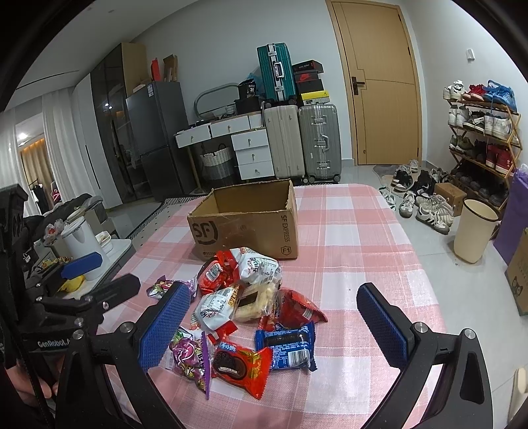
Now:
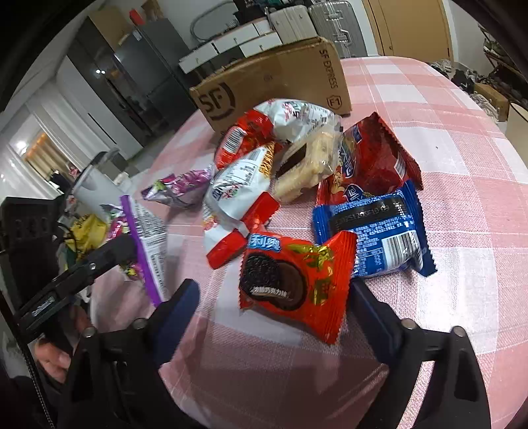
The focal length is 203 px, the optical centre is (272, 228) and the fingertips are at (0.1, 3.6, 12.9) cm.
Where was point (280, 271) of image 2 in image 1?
[234, 361]
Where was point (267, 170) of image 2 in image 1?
[232, 303]
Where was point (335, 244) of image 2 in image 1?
[262, 352]
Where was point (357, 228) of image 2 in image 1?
[276, 346]
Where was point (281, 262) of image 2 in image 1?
[235, 357]
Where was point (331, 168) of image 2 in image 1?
[268, 311]
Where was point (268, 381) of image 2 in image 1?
[223, 417]
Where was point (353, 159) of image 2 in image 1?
[280, 309]
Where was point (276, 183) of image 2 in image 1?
[237, 310]
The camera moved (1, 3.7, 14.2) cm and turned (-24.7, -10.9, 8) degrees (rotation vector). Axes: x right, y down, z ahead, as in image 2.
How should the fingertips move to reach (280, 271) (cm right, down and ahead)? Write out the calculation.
In image 1: (234, 361)
Lens distortion: too large to triangulate
Depth by eye ≈ 11.8 cm
Right of the camera = (x - centre x) · depth / focal length = (280 - 272) · 11.8 / 203 = 0.5 cm
Down from the camera = (y - centre y) · depth / focal length = (271 - 228) · 11.8 / 203 = 2.5 cm
Offset = (right, down, depth) - fingertips = (0.5, 2.5, 11.8) - (0.1, 3.6, 12.9) = (0.4, -1.1, -1.1) cm
Would the fingertips close on that exact spot? maybe
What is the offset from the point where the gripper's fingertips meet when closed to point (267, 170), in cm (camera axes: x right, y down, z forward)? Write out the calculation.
In image 1: (232, 303)
Lens distortion: too large to triangulate
Depth by eye ≈ 18.1 cm
Right of the camera = (x - centre x) · depth / focal length = (267 - 272) · 18.1 / 203 = -0.4 cm
Down from the camera = (y - centre y) · depth / focal length = (170 - 228) · 18.1 / 203 = -5.2 cm
Offset = (right, down, depth) - fingertips = (-0.4, -5.2, 18.1) - (0.1, 3.6, 12.9) = (-0.5, -8.8, 5.2) cm
Would the fingertips close on that exact spot? no
